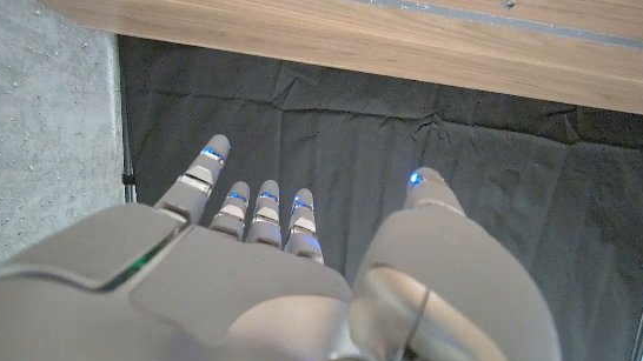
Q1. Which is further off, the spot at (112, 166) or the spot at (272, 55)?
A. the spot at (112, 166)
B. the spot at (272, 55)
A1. A

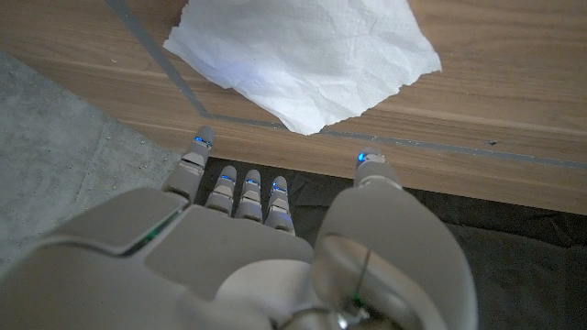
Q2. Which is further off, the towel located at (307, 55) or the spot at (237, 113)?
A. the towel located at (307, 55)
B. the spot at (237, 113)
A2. B

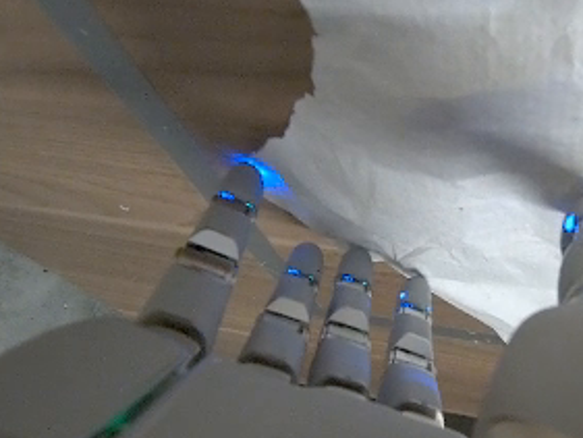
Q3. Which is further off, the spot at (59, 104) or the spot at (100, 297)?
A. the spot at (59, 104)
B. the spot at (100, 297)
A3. B

